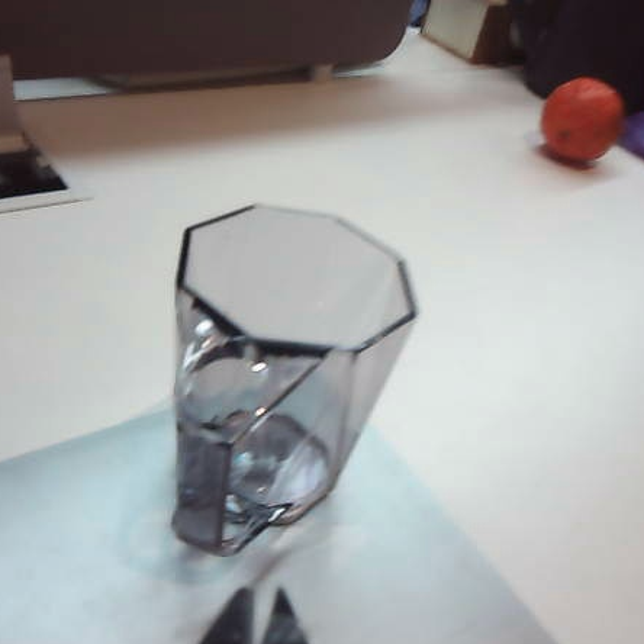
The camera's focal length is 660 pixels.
Setting something down next to the cup but not between the orange ball and the cup, which side of the cup should it go, left or right?

Left

Moving the center of a region of interest from the orange ball over to the cup, is the horizontal move to the left or right?

Left

